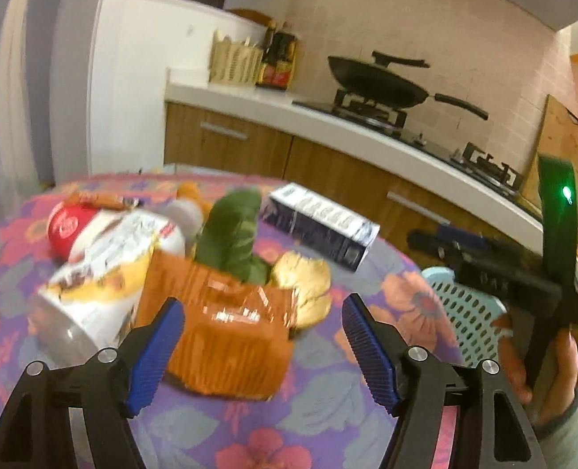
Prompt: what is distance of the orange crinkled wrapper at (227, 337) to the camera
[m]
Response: 0.151m, roughly.

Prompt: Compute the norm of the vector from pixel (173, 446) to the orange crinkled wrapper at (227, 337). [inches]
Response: I get 3.3in.

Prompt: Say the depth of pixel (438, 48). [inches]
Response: It's roughly 29.3in from the lens.

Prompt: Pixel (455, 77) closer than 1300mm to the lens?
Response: yes

